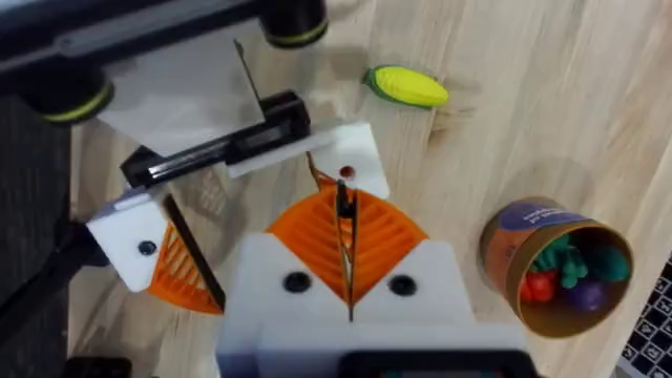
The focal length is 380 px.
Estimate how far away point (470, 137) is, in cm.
44.3
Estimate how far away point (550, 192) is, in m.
0.485
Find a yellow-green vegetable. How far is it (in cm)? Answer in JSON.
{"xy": [400, 84], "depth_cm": 38.2}
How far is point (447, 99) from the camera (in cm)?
42.4
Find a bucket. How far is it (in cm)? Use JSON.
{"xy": [532, 221], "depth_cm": 42.1}
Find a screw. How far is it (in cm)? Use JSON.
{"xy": [297, 279], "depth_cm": 14.3}
